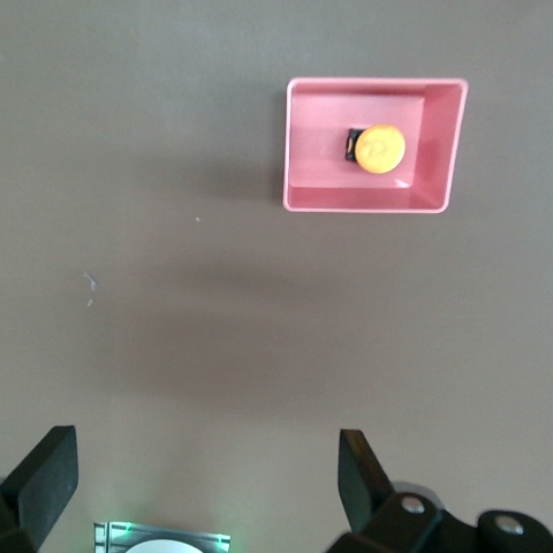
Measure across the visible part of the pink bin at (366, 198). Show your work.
Physical size: about 15.4 cm
Edge pixels: (286, 145), (456, 145)
Size in the image = 456 - 286 = 170 px
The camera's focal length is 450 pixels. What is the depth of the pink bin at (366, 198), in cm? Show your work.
Distance = focal length * physical size / size in the image = 450 * 15.4 / 170 = 40.8 cm
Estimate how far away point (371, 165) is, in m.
0.367
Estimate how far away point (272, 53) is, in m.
0.412
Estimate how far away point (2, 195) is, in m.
0.466
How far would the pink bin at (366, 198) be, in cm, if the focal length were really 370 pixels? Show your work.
Distance = focal length * physical size / size in the image = 370 * 15.4 / 170 = 33.5 cm
